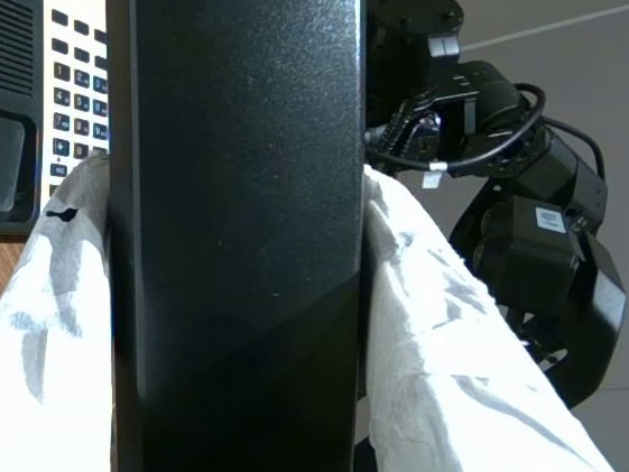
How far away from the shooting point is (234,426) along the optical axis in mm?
120

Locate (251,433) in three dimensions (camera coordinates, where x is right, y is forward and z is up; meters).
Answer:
(-0.011, 0.121, -0.032)

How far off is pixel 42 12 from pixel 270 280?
341 mm

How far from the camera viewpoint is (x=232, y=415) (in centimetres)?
12.0

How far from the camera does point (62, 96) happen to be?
16.10 inches

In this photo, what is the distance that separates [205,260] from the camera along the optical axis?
115 mm

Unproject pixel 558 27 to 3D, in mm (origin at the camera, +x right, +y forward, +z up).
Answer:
(332, 1098, 293)

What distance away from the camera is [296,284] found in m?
0.120

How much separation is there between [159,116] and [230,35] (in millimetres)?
17

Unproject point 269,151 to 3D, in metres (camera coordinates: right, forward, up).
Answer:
(-0.007, 0.116, 0.013)

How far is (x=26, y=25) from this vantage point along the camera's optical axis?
1.230 ft

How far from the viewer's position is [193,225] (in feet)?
0.372

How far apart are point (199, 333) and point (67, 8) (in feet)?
1.185

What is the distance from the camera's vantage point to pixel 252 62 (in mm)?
113

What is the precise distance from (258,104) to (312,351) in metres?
0.041

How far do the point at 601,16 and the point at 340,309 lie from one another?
1.077 meters

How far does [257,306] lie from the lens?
4.66 inches
